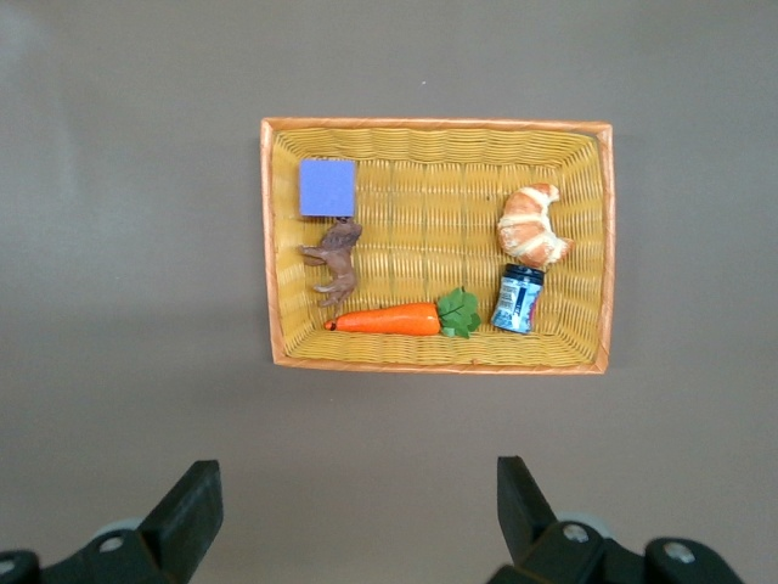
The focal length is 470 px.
Query: To grab the croissant toy at pixel (528, 237) from the side while staying clear of the purple block at pixel (328, 181), approach from its left or right side, camera's view?
Result: right
Query: If the croissant toy at pixel (528, 237) were pushed to the right in the image, would it end up nearer the photo's centre?
Result: no
Query: In this frame rotated by 180 degrees, is the purple block at pixel (328, 181) to the left or right of the carrot toy at pixel (452, 316)?
Result: right
